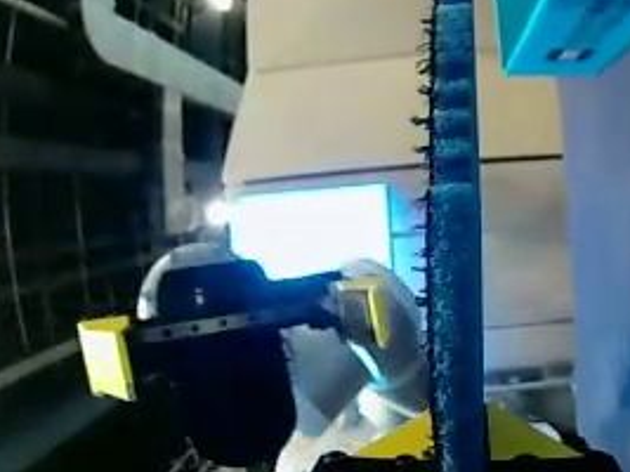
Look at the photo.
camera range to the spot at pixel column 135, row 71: 521.4 cm
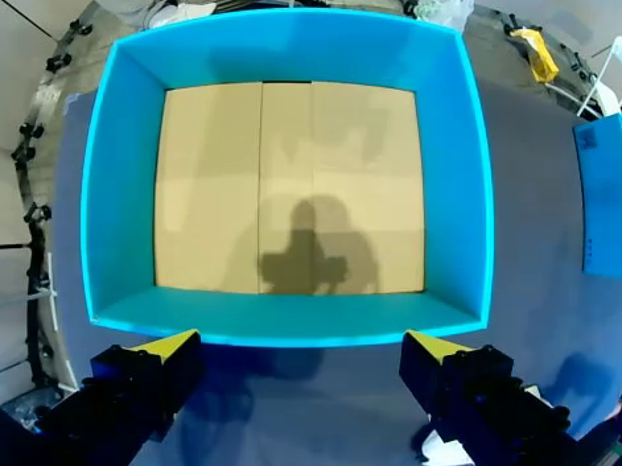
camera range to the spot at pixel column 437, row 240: 30.9 cm
